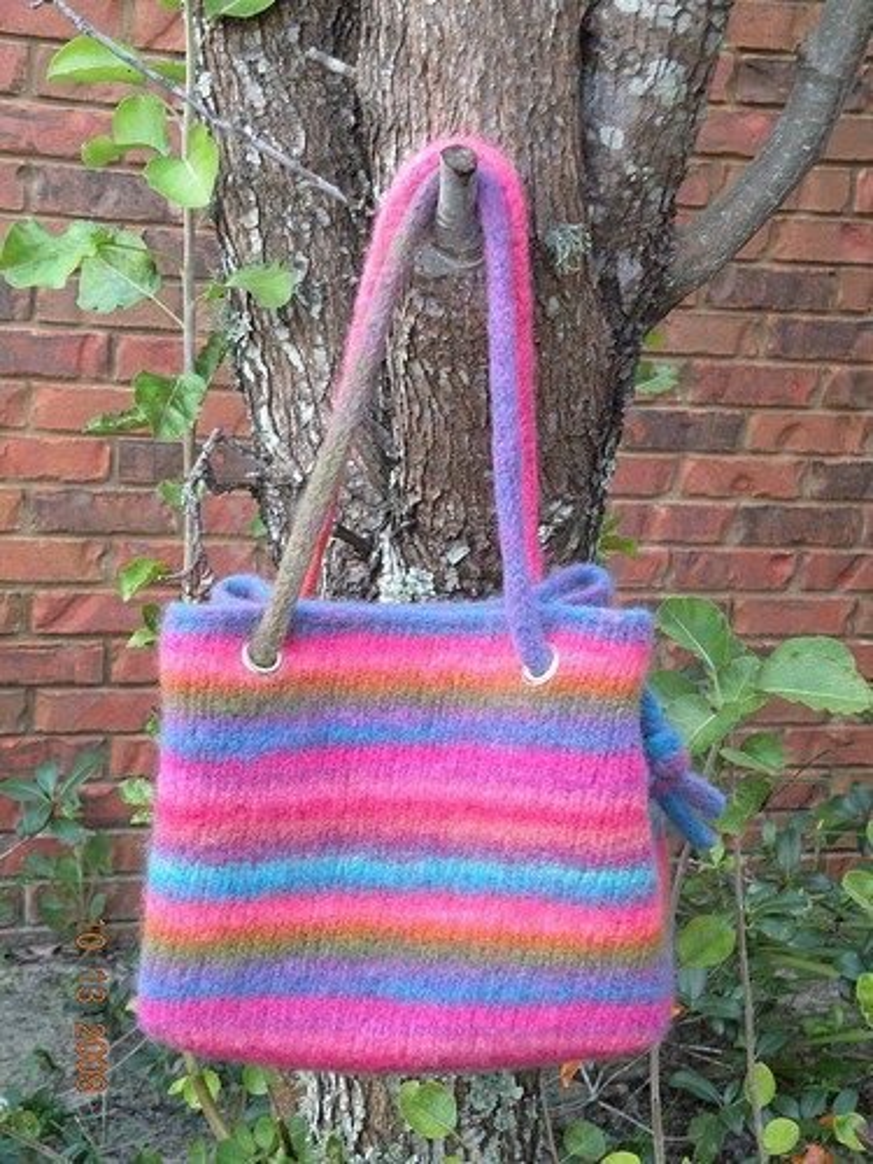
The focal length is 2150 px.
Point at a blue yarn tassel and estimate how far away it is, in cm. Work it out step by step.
Location: (678, 778)
Edge pixels: (643, 690), (708, 846)
Span in pixels = √((708 − 643)² + (846 − 690)²) = 169 px
Physical span ≈ 12.3 cm
Depth = focal length × physical span ÷ span in pixels = 2150 × 12.3 ÷ 169 = 156.5 cm
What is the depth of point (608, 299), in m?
1.718
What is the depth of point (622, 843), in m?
1.451
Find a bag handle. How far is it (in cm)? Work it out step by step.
Location: (504, 389)
Edge pixels: (275, 669), (476, 138)
Span in pixels = √((476 − 275)² + (669 − 138)²) = 568 px
Physical span ≈ 37.8 cm
Depth = focal length × physical span ÷ span in pixels = 2150 × 37.8 ÷ 568 = 143.1 cm
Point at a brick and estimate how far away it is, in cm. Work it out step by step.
Location: (94, 194)
Edge pixels: (31, 185), (166, 206)
Span in pixels = √((166 − 31)² + (206 − 185)²) = 137 px
Physical span ≈ 18.2 cm
Depth = focal length × physical span ÷ span in pixels = 2150 × 18.2 ÷ 137 = 285.6 cm
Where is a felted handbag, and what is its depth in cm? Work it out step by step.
Location: (417, 774)
Edge pixels: (389, 1067), (466, 138)
Span in pixels = √((466 − 389)² + (1067 − 138)²) = 932 px
Physical span ≈ 63.3 cm
Depth = focal length × physical span ÷ span in pixels = 2150 × 63.3 ÷ 932 = 146.0 cm
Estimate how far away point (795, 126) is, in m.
1.783
